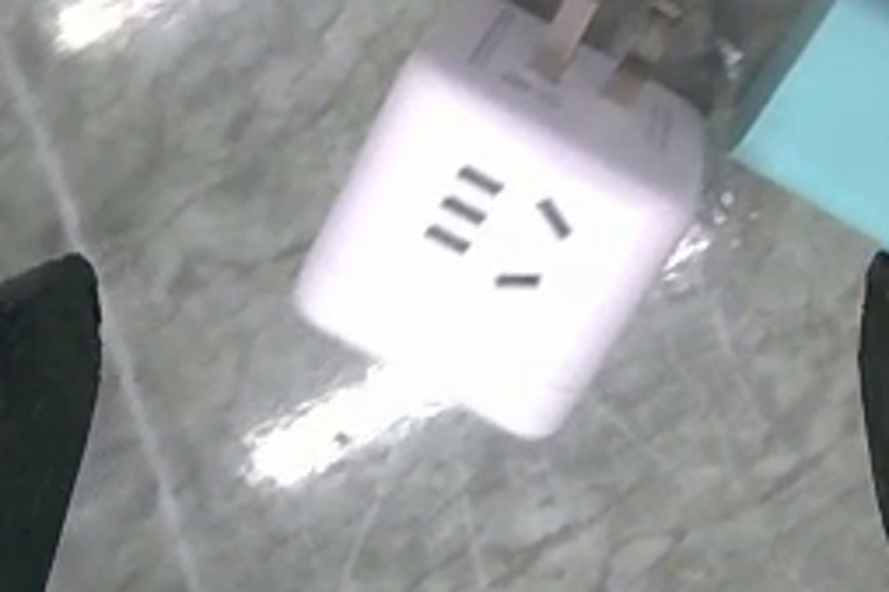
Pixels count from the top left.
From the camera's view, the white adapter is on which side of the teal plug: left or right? left
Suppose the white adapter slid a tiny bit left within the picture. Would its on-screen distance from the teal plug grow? yes
